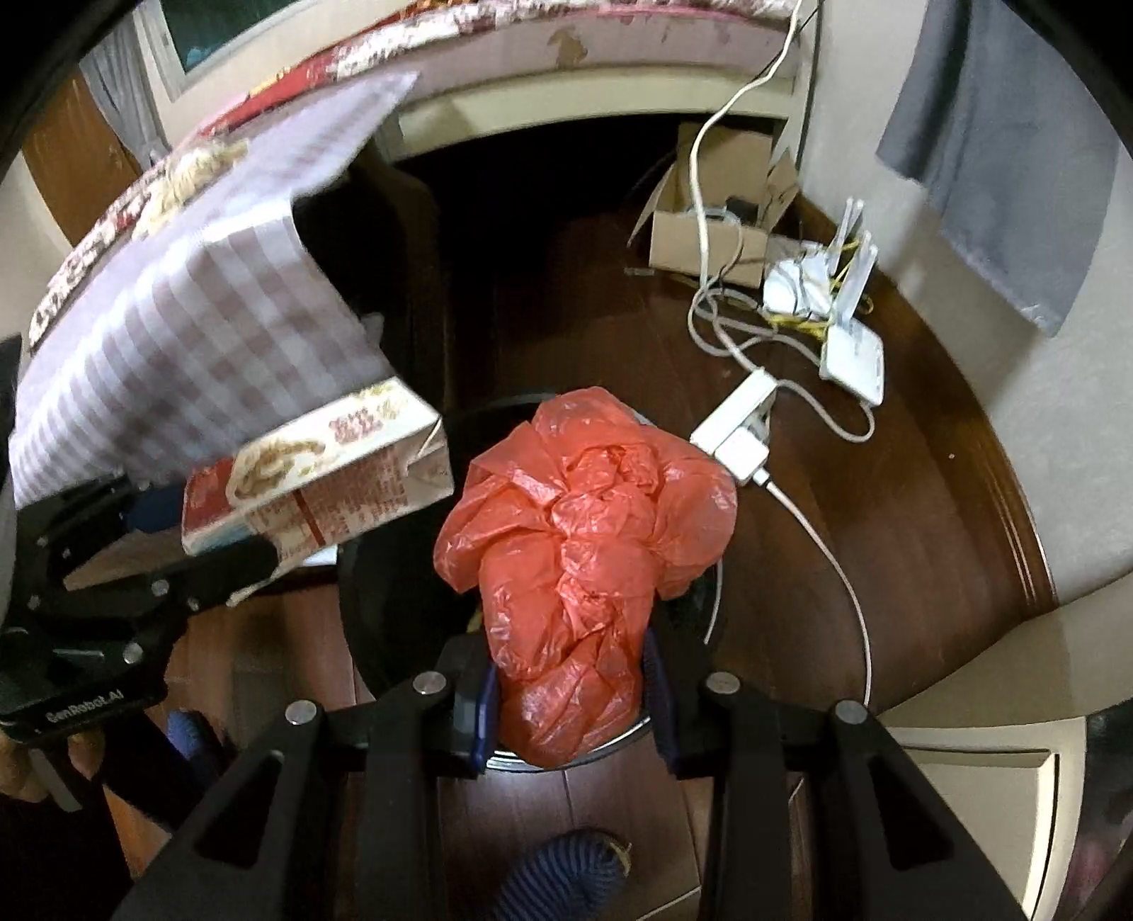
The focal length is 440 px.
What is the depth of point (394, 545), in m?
0.296
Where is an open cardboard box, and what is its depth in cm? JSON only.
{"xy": [716, 228], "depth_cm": 57.3}
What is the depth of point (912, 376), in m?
0.527
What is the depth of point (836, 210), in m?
0.602
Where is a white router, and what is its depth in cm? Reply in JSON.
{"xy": [854, 346], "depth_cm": 51.9}
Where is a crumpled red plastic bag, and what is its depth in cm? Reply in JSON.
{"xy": [582, 538], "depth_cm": 9.5}
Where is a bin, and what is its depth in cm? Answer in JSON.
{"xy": [368, 624], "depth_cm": 24.4}
